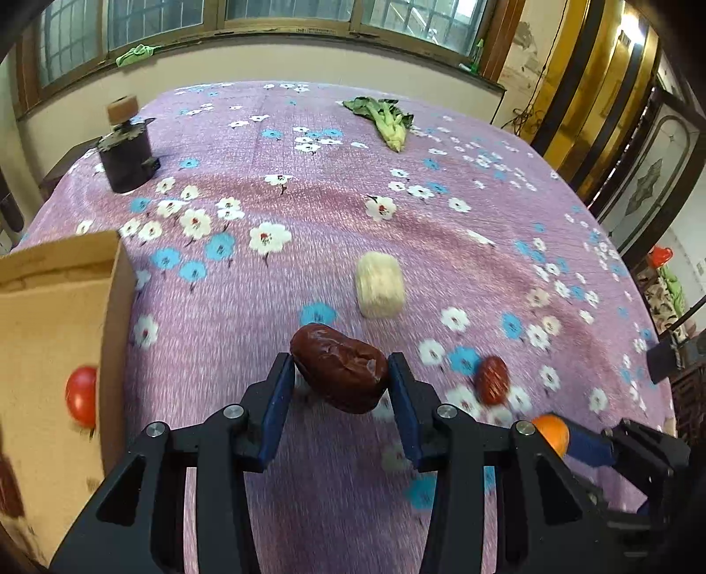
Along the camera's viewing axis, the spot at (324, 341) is 11.1 cm out.
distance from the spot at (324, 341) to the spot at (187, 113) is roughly 43.0 cm
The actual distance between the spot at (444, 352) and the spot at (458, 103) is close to 136.6 cm.
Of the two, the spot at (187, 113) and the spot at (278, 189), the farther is the spot at (187, 113).
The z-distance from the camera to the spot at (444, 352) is 15.3 cm.
